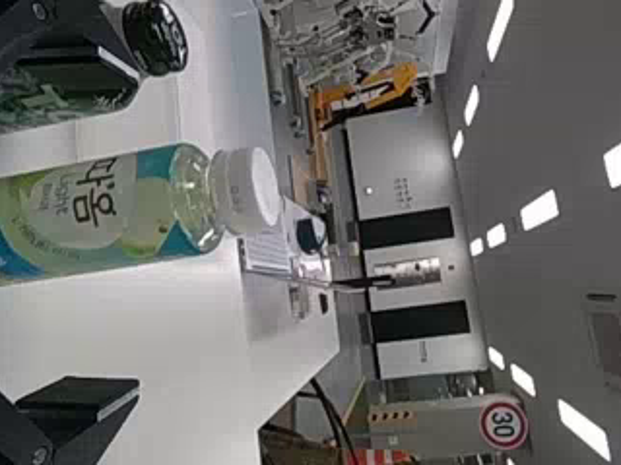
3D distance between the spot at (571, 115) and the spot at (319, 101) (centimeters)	358
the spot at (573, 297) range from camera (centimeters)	408
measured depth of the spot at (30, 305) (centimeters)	30
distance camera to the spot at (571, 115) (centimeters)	361
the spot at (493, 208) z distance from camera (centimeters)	666
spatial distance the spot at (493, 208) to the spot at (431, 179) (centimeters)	223
